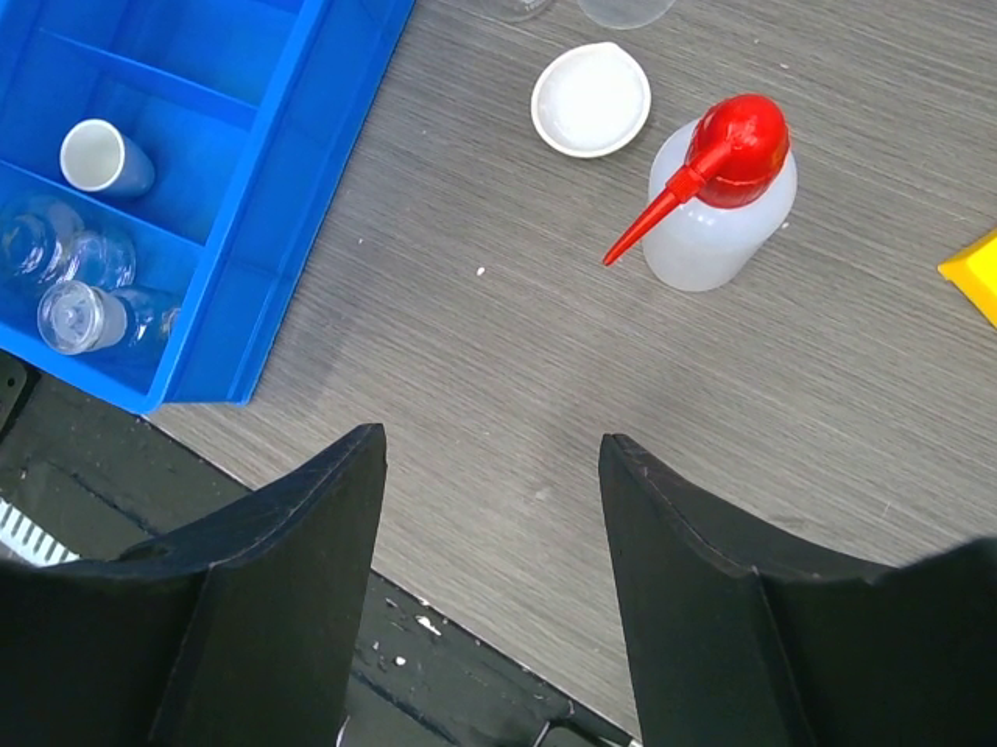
<question>Looking at this image, would you say the small white round dish near (589, 108) sits more than 10 cm from the gripper's fingertips in a direct line?</question>
<answer>Yes</answer>
<question>Toward which side of the frame must the red-capped squeeze bottle be moved to get to the white cup? Say left or right.</question>
<answer>left</answer>
<question>Quick one: is the small white round dish near (589, 108) closer to the lens than the red-capped squeeze bottle, or farther?</question>
<answer>farther</answer>
<question>Imagine the robot picked up the red-capped squeeze bottle and placed it at the white cup. Would it have moved the object closer to the camera or farther from the camera?</question>
<answer>farther</answer>
